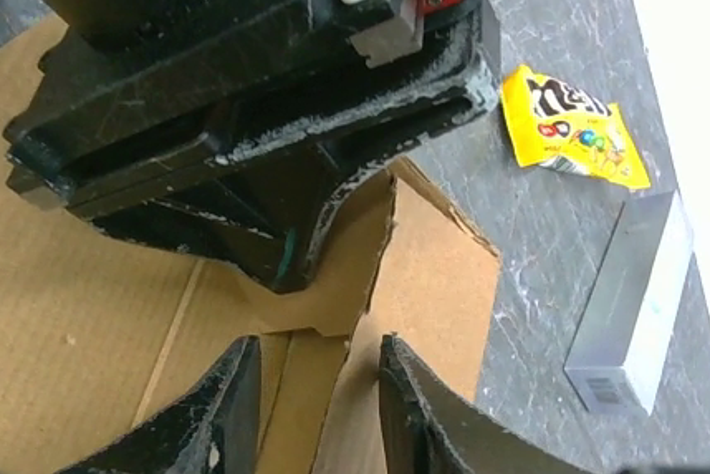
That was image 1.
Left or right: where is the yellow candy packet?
Right
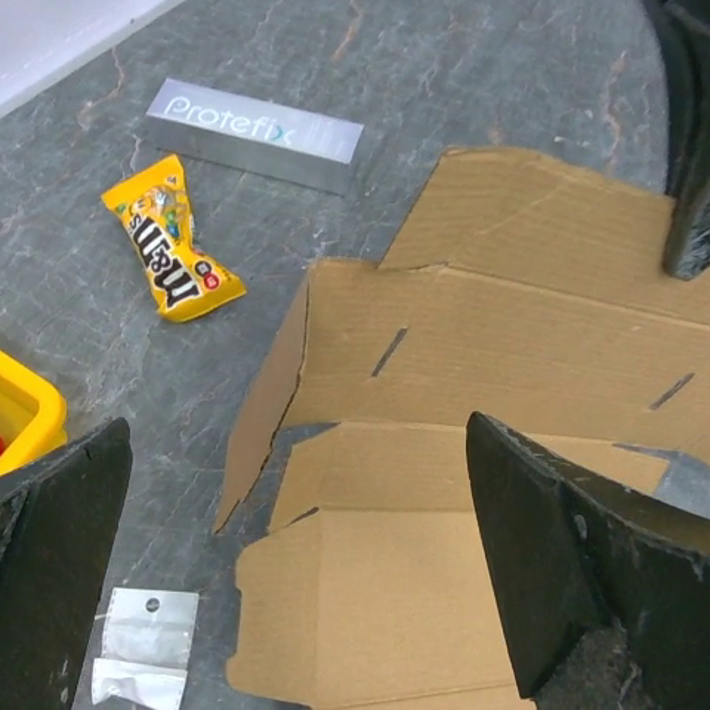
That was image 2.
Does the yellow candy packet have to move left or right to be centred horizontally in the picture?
Right
